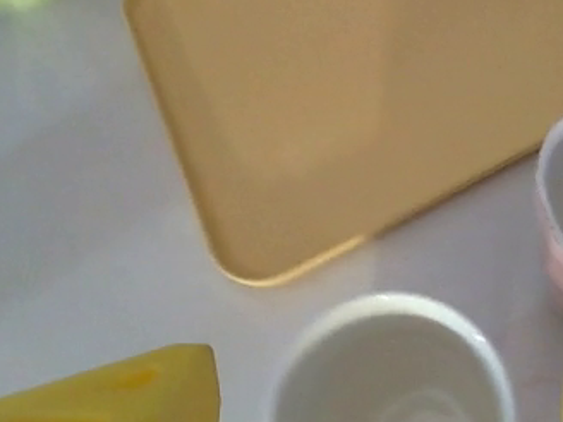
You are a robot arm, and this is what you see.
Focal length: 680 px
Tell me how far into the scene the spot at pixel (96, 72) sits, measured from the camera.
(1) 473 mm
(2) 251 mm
1

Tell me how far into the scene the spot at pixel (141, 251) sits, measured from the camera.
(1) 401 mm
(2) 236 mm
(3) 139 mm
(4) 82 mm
1

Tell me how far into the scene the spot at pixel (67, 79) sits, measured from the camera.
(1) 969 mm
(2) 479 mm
2

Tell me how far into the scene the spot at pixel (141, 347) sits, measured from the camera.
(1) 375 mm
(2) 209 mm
1

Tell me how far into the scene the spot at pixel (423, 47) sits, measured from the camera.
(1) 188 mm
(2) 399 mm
2

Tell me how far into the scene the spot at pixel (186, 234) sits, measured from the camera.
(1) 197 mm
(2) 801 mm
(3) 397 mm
3

